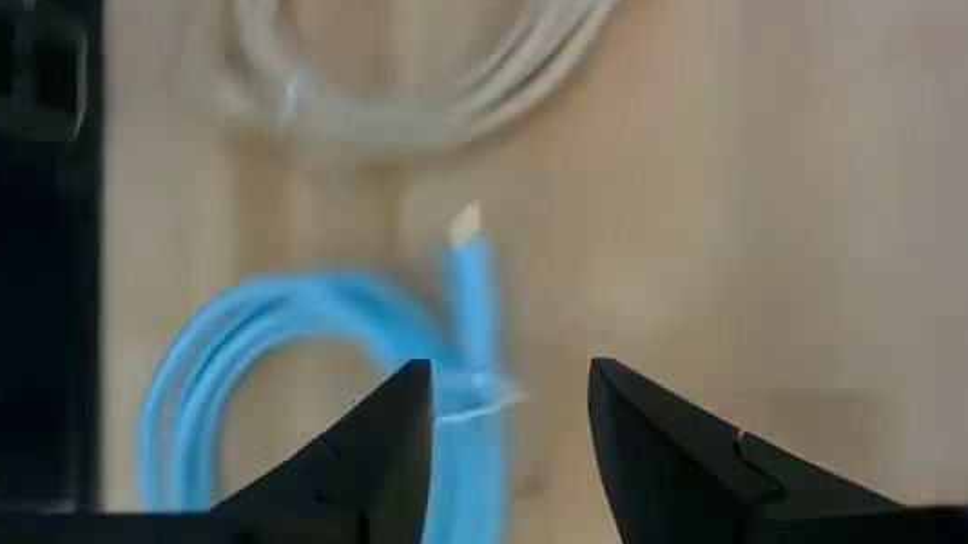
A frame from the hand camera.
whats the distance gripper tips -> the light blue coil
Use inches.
~4.2 inches
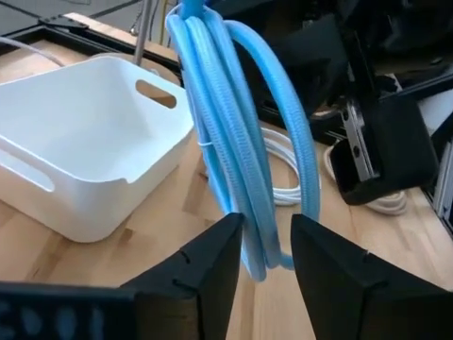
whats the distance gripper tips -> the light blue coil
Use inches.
~2.7 inches
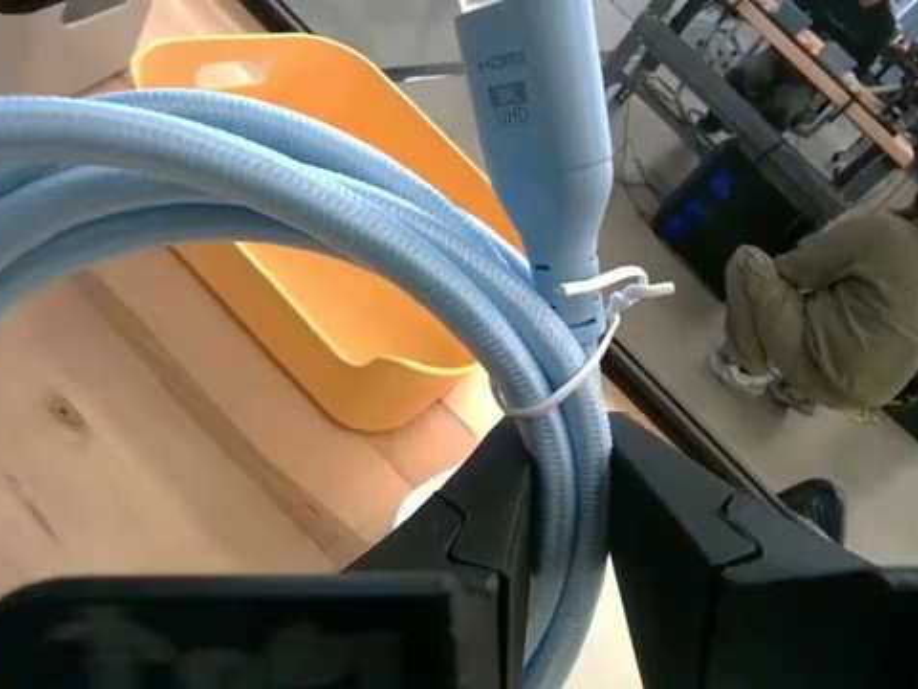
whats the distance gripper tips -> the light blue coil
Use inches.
~3.4 inches
